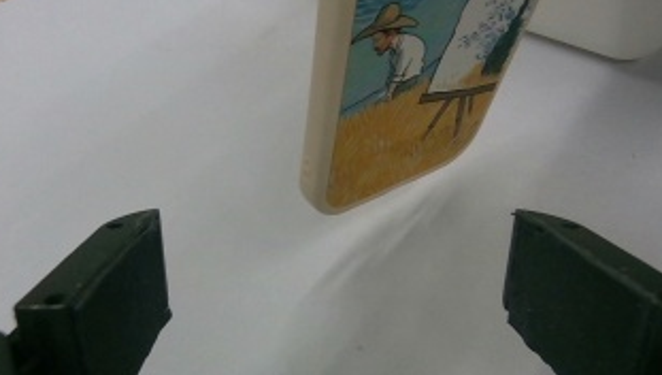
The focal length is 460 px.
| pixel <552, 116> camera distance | 0.246 metres |
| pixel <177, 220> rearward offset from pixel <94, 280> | 0.137 metres |
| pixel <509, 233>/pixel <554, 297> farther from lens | pixel <509, 233> |
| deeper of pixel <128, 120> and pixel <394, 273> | pixel <128, 120> |
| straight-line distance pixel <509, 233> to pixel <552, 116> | 0.081 metres |
